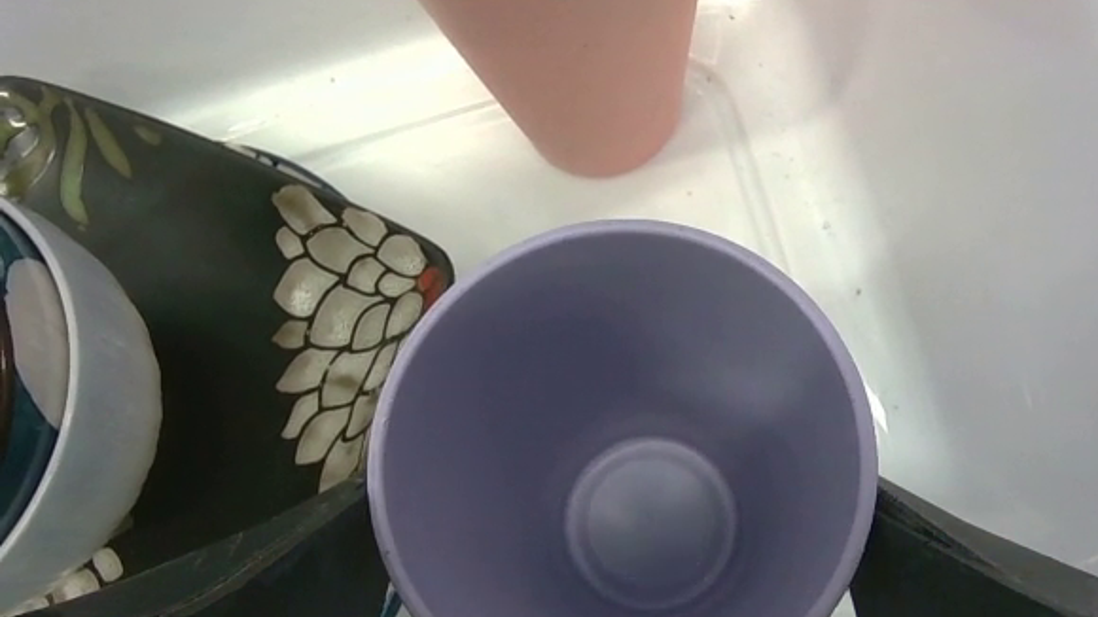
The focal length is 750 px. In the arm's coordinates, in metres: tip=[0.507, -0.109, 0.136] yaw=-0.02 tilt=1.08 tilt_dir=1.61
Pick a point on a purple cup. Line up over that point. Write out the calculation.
Purple cup: pixel (625, 474)
Spot straight below the gripper: (634, 495)
Error right in the picture ≈ -0.002 m
Error up in the picture ≈ 0.006 m
Picture right, in the arm's axes = (cos(yaw), sin(yaw)) = (cos(-0.02), sin(-0.02)) = (1.000, -0.020)
Picture up, in the arm's axes = (-sin(yaw), cos(yaw)) = (0.020, 1.000)
Move = error right · picture right + error up · picture up = -0.002 · (1.000, -0.020) + 0.006 · (0.020, 1.000) = (-0.002, 0.006) m
Goal = tip + move = (0.507, -0.109) + (-0.002, 0.006) = (0.505, -0.103) m
Length of the move = √((-0.002)² + 0.006²) = 0.006 m
Lined up before the move (within 0.02 m)? 0.006 < 0.02, so yes
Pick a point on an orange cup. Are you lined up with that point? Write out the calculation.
Orange cup: pixel (570, 19)
Spot straight below the gripper: (634, 495)
Error right in the picture ≈ -0.009 m
Error up in the picture ≈ 0.105 m
Picture right, in the arm's axes = (cos(yaw), sin(yaw)) = (cos(-0.02), sin(-0.02)) = (1.000, -0.020)
Picture up, in the arm's axes = (-sin(yaw), cos(yaw)) = (0.020, 1.000)
Move = error right · picture right + error up · picture up = -0.009 · (1.000, -0.020) + 0.105 · (0.020, 1.000) = (-0.007, 0.105) m
Goal = tip + move = (0.507, -0.109) + (-0.007, 0.105) = (0.500, -0.004) m
Length of the move = √((-0.007)² + 0.105²) = 0.105 m
Lined up (within 0.02 m)? 0.105 ≥ 0.02, so no
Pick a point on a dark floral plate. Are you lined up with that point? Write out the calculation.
Dark floral plate: pixel (279, 296)
Spot straight below the gripper: (634, 495)
Error right in the picture ≈ -0.112 m
Error up in the picture ≈ 0.064 m
Picture right, in the arm's axes = (cos(yaw), sin(yaw)) = (cos(-0.02), sin(-0.02)) = (1.000, -0.020)
Picture up, in the arm's axes = (-sin(yaw), cos(yaw)) = (0.020, 1.000)
Move = error right · picture right + error up · picture up = -0.112 · (1.000, -0.020) + 0.064 · (0.020, 1.000) = (-0.111, 0.066) m
Goal = tip + move = (0.507, -0.109) + (-0.111, 0.066) = (0.396, -0.043) m
Length of the move = √((-0.111)² + 0.066²) = 0.129 m
Lined up (within 0.02 m)? 0.129 ≥ 0.02, so no
